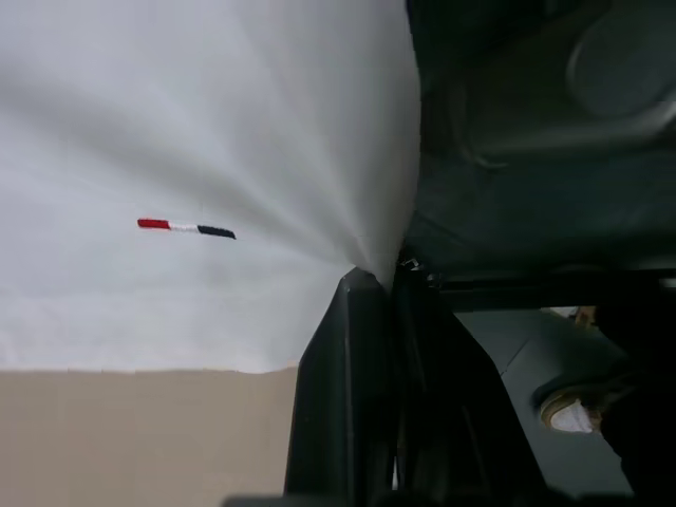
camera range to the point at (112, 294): 16 cm
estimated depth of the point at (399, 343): 7 cm
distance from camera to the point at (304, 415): 6 cm
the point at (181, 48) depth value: 12 cm
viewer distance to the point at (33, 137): 15 cm
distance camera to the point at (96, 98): 13 cm
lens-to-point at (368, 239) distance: 9 cm
